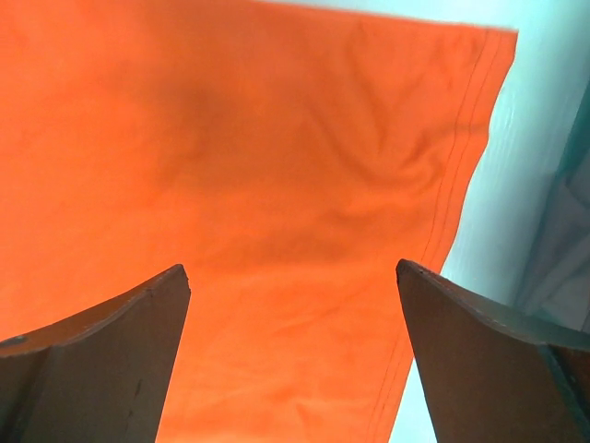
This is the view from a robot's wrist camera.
Q1. How much approach distance remains between the fingertips and the orange cloth seen at (273,148)?
Options: 3 inches | 2 inches
A1. 3 inches

Q2. is the gripper right of the orange cloth seen at (273,148)
Options: No | Yes
A2. Yes

